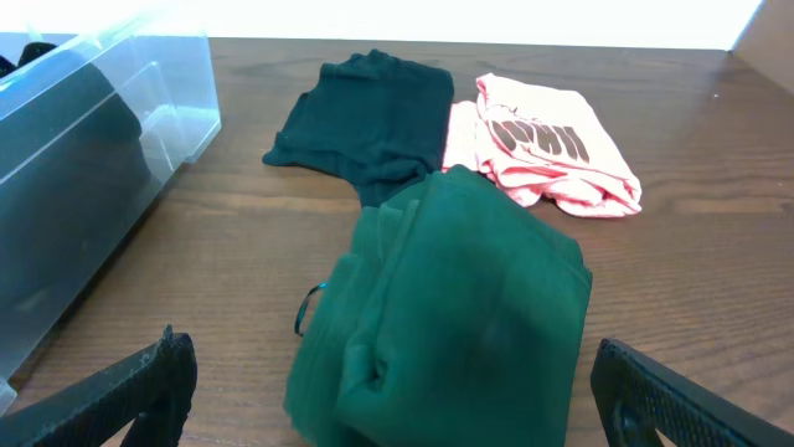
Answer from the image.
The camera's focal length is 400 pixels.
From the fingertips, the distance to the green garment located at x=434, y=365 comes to 8.1 cm.
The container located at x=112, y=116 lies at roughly 24.7 cm from the camera.
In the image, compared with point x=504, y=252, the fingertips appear lower.
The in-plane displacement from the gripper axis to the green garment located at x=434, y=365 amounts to 1.7 cm right and 5.5 cm down.
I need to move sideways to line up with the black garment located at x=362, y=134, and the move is 3.0 cm left.
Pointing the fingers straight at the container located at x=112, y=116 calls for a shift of 17.5 cm left and 2.8 cm up.
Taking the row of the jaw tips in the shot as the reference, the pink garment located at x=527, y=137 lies above it.
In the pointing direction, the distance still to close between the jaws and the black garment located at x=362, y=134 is 29.1 cm.
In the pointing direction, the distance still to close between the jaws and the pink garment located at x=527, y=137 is 25.1 cm.
